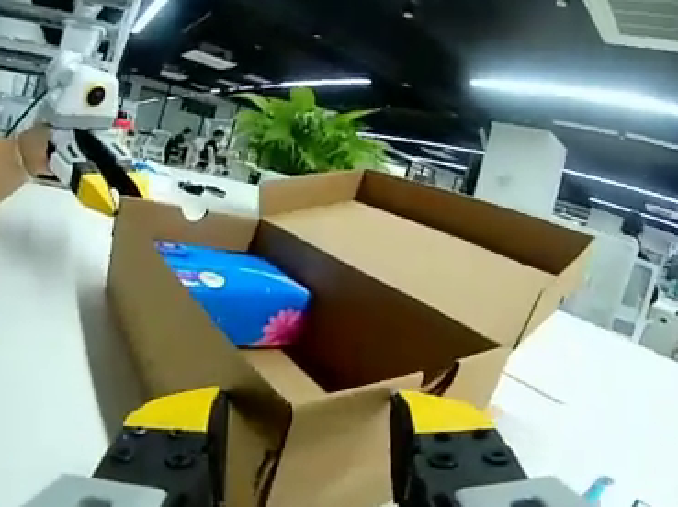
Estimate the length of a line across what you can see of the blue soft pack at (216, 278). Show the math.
Physical size: about 14.3 cm
Endpoints: (163, 240), (297, 335)
Size in the image = sqrt((297 - 163)^2 + (335 - 240)^2) = 164 px
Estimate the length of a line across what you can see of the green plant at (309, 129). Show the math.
Physical size: about 27.1 cm
Endpoints: (245, 136), (361, 125)
Size in the image = sqrt((361 - 245)^2 + (136 - 125)^2) = 117 px
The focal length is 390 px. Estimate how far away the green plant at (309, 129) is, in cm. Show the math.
Distance = focal length * physical size / size in the image = 390 * 27.1 / 117 = 90.3 cm
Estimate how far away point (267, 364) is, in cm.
29.0
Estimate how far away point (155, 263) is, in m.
0.213
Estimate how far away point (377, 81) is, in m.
5.168
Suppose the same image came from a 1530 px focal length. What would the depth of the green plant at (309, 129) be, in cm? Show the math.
Distance = focal length * physical size / size in the image = 1530 * 27.1 / 117 = 354.4 cm
